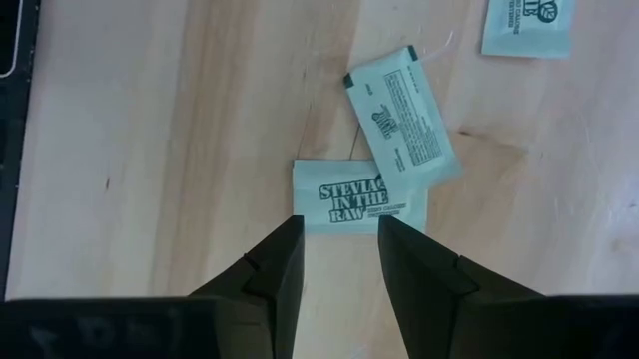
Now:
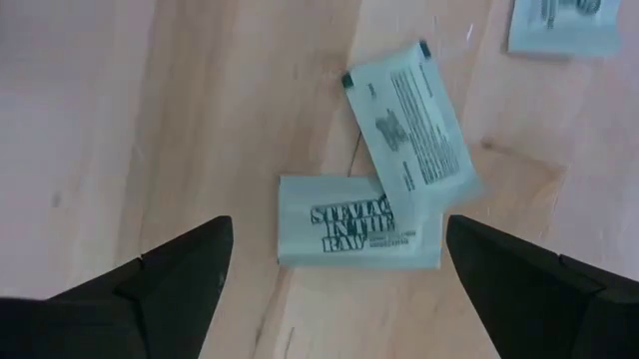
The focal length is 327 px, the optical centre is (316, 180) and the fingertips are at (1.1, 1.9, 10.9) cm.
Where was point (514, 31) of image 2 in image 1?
[487, 37]
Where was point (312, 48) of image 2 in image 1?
[317, 53]
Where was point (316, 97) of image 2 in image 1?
[321, 95]
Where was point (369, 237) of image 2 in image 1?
[367, 209]
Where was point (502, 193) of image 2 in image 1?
[477, 172]
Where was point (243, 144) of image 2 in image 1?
[261, 134]
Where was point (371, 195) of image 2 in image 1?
[369, 175]
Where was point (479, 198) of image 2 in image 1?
[458, 176]
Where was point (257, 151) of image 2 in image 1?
[273, 140]
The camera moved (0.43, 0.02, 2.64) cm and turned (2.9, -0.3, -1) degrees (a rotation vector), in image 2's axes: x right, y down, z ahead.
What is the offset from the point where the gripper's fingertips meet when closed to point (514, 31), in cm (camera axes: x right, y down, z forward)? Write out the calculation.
Same point in image 1: (487, 37)
Lens distortion: small
With the camera's turn undone = (487, 37) rotated by (-2.9, 0.3, 1) degrees = (488, 59)
Shift in y = 59 − 31 = 28 px
Pixels from centre = 59 − 180 = -121 px
Depth = (focal length × move down − pixels from centre × move ahead) ÷ shift = (327 × 0.02 − (-121) × 2.64) ÷ 28 = (6.54 − (-319.44)) ÷ 28 = 325.98 ÷ 28 = 11.6 cm
Right of the camera = (x − centre x) × depth ÷ focal length = (514 − 316) × 11.6 ÷ 327 = 7.0 cm
Down from the camera = (y − centre y) × depth ÷ focal length = (31 − 180) × 11.6 ÷ 327 = -5.3 cm
Offset = (right, down, depth) − fingertips = (7.0, -5.3, 11.6) − (1.1, 1.9, 10.9) = (5.9, -7.2, 0.7) cm
Would the fingertips close on that exact spot? no
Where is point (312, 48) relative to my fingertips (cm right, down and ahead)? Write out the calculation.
Same point in image 1: (317, 53)
Lens distortion: small
With the camera's turn undone = (317, 53) rotated by (-2.9, 0.3, 1) degrees = (321, 72)
Shift in y = 72 − 48 = 24 px
Pixels from centre = 72 − 180 = -108 px
Depth = (focal length × move down − pixels from centre × move ahead) ÷ shift = (327 × 0.02 − (-108) × 2.64) ÷ 24 = (6.54 − (-285.12)) ÷ 24 = 291.66 ÷ 24 = 12.2 cm
Right of the camera = (x − centre x) × depth ÷ focal length = (312 − 316) × 12.2 ÷ 327 = -0.1 cm
Down from the camera = (y − centre y) × depth ÷ focal length = (48 − 180) × 12.2 ÷ 327 = -4.9 cm
Offset = (right, down, depth) − fingertips = (-0.1, -4.9, 12.2) − (1.1, 1.9, 10.9) = (-1.2, -6.8, 1.3) cm
Would the fingertips close on that exact spot? no
